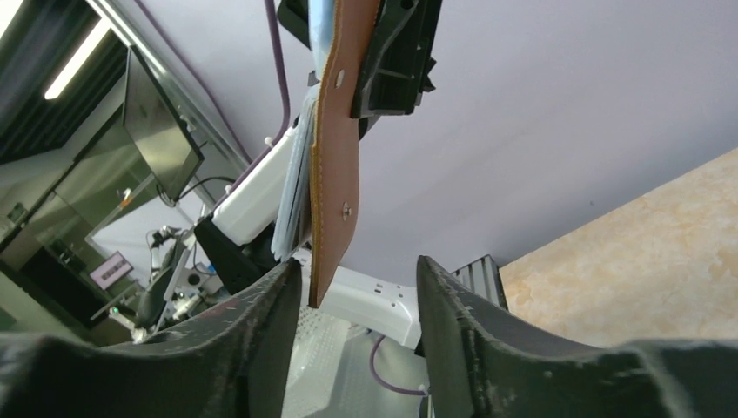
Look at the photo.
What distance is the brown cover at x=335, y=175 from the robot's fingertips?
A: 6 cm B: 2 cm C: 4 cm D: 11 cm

C

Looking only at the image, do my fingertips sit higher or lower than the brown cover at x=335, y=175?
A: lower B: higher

A

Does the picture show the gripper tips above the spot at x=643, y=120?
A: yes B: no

B

